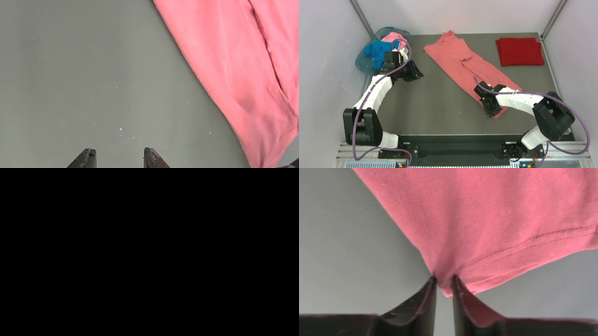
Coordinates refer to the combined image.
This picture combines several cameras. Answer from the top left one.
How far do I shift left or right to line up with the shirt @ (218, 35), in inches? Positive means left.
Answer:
-4.6
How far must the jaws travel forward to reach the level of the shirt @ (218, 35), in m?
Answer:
0.226
